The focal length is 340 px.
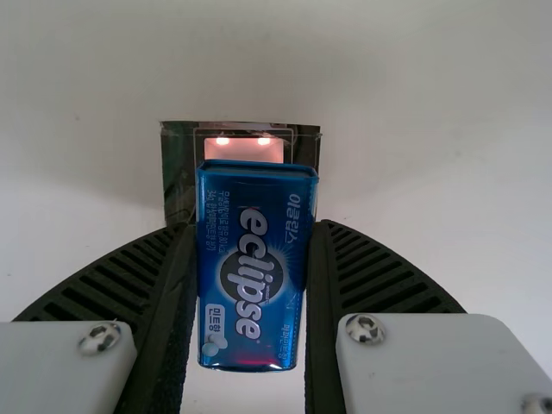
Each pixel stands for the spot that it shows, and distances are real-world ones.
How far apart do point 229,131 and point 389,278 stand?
0.089 m

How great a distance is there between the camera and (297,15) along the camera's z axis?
0.441 feet

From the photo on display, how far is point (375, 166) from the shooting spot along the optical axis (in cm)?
15.4

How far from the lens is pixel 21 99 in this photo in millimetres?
133

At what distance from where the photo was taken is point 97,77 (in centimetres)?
13.3

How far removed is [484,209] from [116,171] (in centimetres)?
17.3

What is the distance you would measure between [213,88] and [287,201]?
0.062 metres

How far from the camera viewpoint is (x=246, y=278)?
0.381 feet

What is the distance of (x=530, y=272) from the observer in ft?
0.577

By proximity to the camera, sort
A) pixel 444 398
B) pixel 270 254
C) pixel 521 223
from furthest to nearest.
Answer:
pixel 521 223 > pixel 270 254 > pixel 444 398

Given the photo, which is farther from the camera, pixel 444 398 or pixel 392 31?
pixel 392 31

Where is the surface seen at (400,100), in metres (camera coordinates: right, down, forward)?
(0.055, -0.044, 0.147)

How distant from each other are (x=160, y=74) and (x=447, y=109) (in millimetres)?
125

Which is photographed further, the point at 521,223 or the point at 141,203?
the point at 521,223

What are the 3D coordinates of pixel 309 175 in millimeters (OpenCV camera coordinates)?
(11, -9, 112)

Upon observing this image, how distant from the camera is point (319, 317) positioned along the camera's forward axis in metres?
0.080

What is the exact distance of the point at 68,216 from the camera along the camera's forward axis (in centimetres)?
14.6
